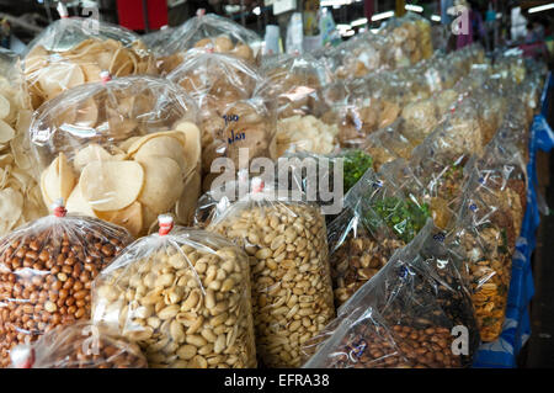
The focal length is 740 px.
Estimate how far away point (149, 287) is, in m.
0.83
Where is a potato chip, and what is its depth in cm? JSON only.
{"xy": [111, 184], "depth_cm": 100.8}
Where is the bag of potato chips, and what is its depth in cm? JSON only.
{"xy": [121, 150], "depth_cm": 107.0}
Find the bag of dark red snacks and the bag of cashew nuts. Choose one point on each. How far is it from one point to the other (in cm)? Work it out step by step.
Bag of dark red snacks: pixel (404, 314), depth ≈ 97.7 cm
Bag of cashew nuts: pixel (282, 269), depth ≈ 94.8 cm
Gap across the image ≈ 17.3 cm
Depth gap = 97.7 - 94.8 = 2.9 cm
Straight-line distance = √(gap across the image² + depth gap²) = √(17.3² + 2.9²) = 17.5 cm
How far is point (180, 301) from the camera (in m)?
0.82
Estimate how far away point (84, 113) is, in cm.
110.6
